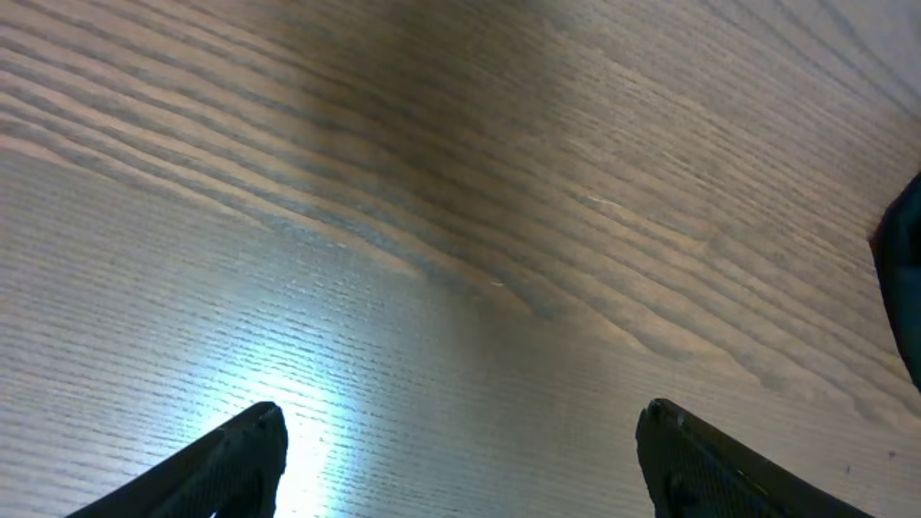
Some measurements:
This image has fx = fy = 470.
Prompt: At what distance from the camera does the navy blue garment at column 897, row 239 appear in centimetres?
Response: 30 cm

Prompt: How far to the side of the end effector does the navy blue garment at column 897, row 239 lie in centimetres?
Response: Right by 28 cm

